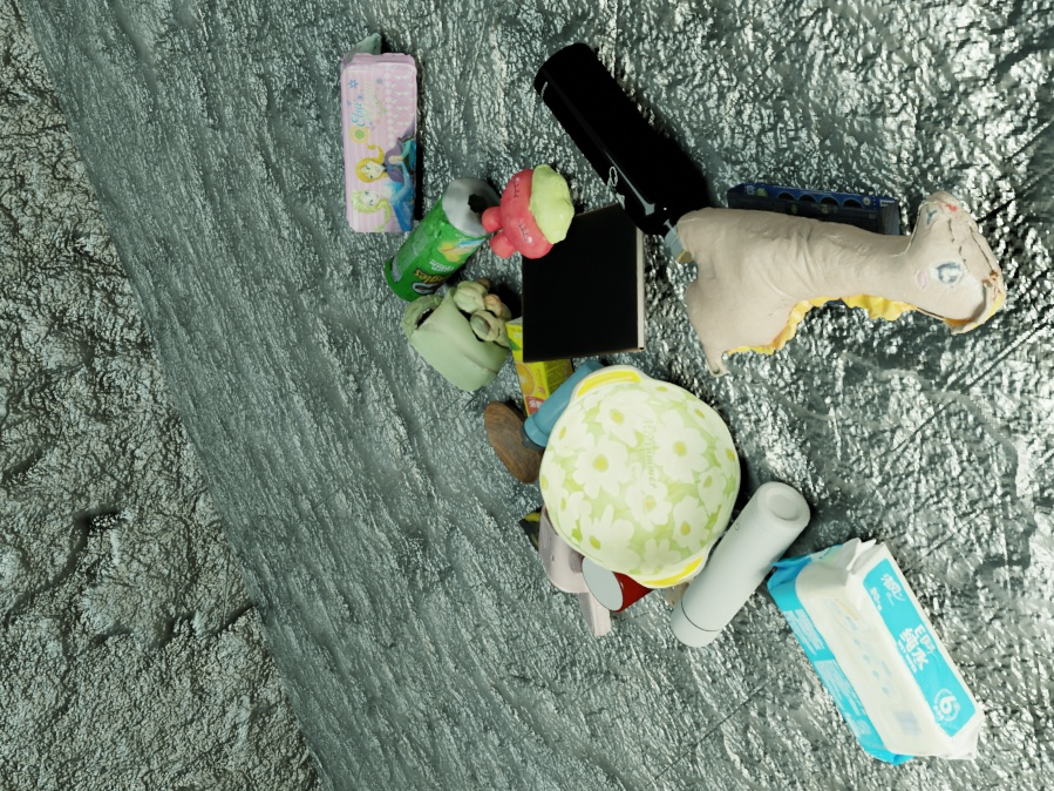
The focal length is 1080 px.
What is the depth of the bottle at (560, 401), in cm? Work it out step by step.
Edge pixels: (589, 360), (526, 447)
Physical span parallel to the image plane ≈ 11.6 cm
Span in pixels = √((589 - 526)² + (447 - 360)²) = 107 px
Depth = focal length · physical span / span in pixels = 1080 · 11.6 / 107 = 117.1 cm
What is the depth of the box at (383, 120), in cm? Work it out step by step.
Edge pixels: (376, 32), (383, 232)
Physical span parallel to the image plane ≈ 23.8 cm
Span in pixels = √((383 - 376)² + (232 - 32)²) = 200 px
Depth = focal length · physical span / span in pixels = 1080 · 23.8 / 200 = 128.5 cm
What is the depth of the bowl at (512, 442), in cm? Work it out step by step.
Edge pixels: (490, 402), (536, 480)
Physical span parallel to the image plane ≈ 11.2 cm
Span in pixels = √((536 - 490)² + (480 - 402)²) = 91 px
Depth = focal length · physical span / span in pixels = 1080 · 11.2 / 91 = 132.9 cm
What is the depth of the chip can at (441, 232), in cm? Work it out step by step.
Edge pixels: (490, 185), (399, 298)
Physical span parallel to the image plane ≈ 16.8 cm
Span in pixels = √((490 - 399)² + (298 - 185)²) = 145 px
Depth = focal length · physical span / span in pixels = 1080 · 16.8 / 145 = 125.1 cm
